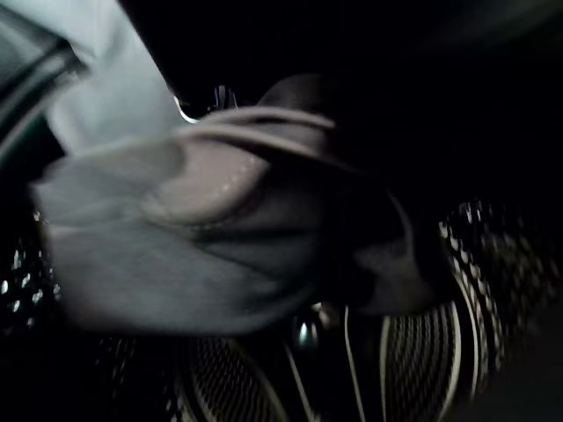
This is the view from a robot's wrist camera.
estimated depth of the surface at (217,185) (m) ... 0.066
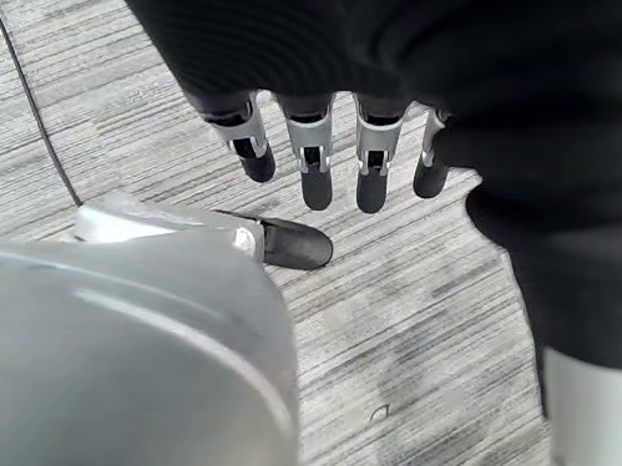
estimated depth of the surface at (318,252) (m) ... 0.514
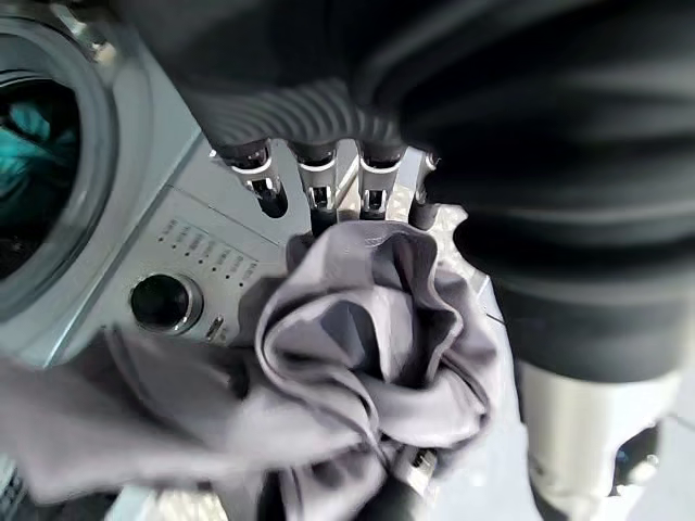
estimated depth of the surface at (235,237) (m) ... 0.318
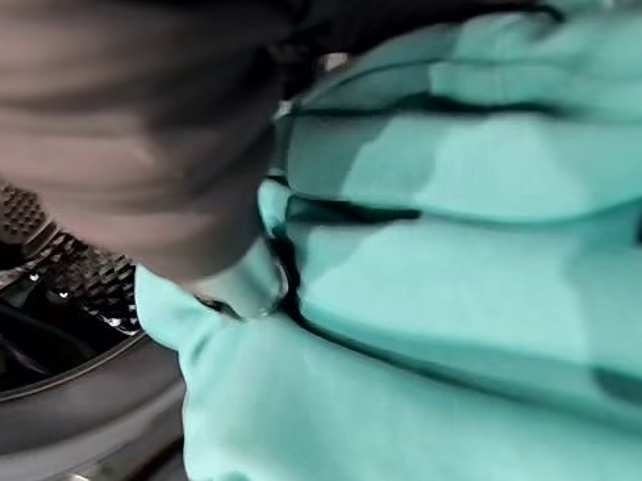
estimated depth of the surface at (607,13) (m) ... 0.072
